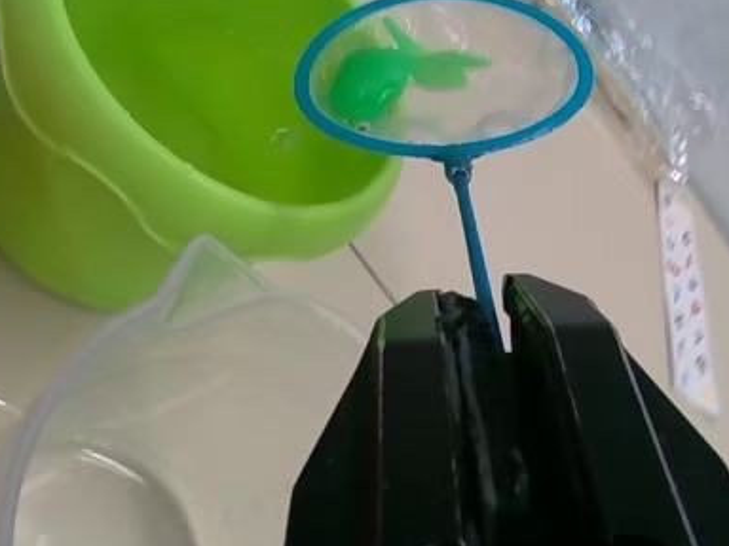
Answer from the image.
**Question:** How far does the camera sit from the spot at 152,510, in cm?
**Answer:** 23.5cm.

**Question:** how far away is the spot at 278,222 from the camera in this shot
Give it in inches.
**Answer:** 7.1in.

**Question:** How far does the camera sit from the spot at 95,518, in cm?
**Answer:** 22.4cm.

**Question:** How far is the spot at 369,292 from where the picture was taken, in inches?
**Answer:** 12.9in.

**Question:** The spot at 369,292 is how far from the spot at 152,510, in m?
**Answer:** 0.132m.

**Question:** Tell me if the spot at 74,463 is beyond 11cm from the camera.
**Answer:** Yes.

